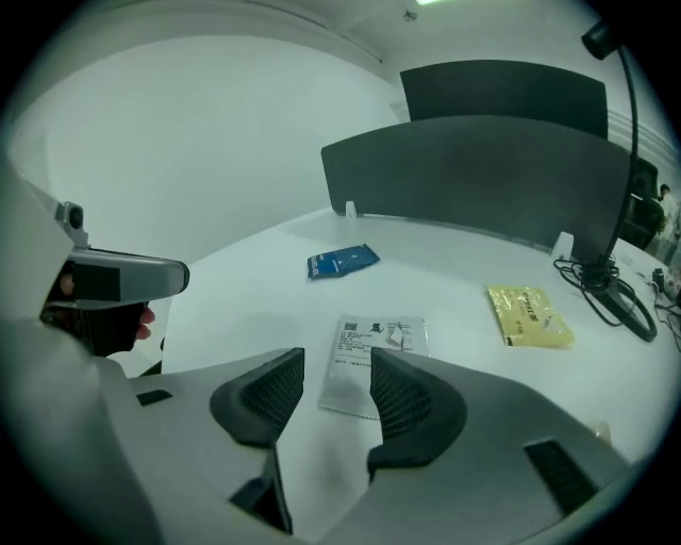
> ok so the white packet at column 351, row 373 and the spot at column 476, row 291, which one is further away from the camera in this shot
The spot at column 476, row 291 is the farther one.
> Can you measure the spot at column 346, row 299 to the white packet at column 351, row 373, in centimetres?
Looks like 9.5 centimetres.
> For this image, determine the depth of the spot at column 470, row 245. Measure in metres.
The spot at column 470, row 245 sits about 0.264 metres away.
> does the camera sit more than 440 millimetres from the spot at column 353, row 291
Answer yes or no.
no
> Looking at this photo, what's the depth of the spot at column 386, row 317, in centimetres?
17.0 centimetres, roughly.
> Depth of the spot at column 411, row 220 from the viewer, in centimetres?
Its depth is about 42.5 centimetres.
